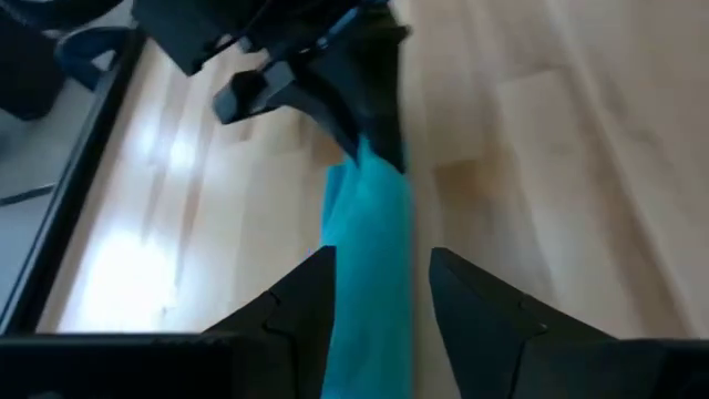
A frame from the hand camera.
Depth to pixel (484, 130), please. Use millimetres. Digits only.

213

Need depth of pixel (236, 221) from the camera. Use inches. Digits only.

9.9

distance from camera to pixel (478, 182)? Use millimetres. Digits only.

201

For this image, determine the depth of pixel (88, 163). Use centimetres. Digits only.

35.0

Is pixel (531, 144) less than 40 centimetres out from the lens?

yes

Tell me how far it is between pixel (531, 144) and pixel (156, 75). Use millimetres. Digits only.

385

